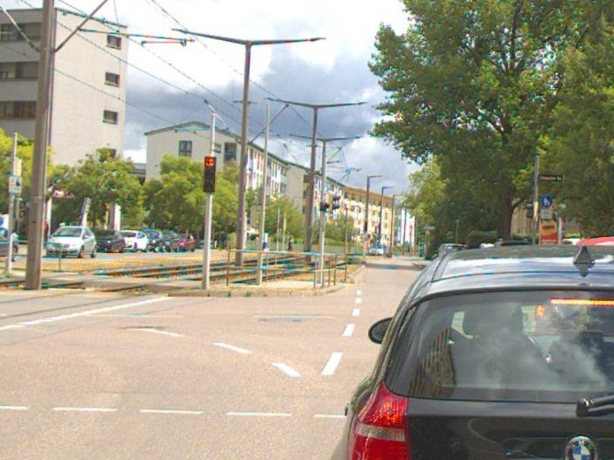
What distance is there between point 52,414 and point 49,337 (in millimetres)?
8453

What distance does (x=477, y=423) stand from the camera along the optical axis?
4161mm

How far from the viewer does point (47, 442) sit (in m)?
10.2

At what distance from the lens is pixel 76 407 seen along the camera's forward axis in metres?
12.0

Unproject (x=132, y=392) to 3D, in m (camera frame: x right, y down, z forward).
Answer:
(-1.53, 1.37, 13.13)

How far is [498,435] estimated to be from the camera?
4178 millimetres

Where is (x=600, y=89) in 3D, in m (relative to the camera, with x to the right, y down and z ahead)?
(10.90, -5.02, 52.69)

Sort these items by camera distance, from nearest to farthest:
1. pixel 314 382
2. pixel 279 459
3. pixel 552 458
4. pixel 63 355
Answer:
pixel 552 458 < pixel 279 459 < pixel 314 382 < pixel 63 355

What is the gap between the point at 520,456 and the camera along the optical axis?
4057 millimetres

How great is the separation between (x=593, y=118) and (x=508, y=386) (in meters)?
50.9

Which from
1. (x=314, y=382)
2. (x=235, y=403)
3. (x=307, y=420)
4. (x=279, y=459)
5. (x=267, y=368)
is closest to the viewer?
(x=279, y=459)

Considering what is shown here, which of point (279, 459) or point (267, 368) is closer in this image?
point (279, 459)

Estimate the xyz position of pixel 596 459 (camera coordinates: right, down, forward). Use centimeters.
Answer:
(81, 62, 399)

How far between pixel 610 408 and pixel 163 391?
9468 mm

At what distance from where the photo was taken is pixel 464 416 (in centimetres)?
410

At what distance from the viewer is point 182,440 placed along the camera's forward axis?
10231mm

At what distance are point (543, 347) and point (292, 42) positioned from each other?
5871 cm

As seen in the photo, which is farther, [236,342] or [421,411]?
[236,342]

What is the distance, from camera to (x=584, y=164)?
165ft

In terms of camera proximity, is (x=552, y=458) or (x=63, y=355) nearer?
(x=552, y=458)

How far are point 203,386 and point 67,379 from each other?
1.41 meters

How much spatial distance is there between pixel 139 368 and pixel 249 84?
49.2 metres

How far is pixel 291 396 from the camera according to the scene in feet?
42.3
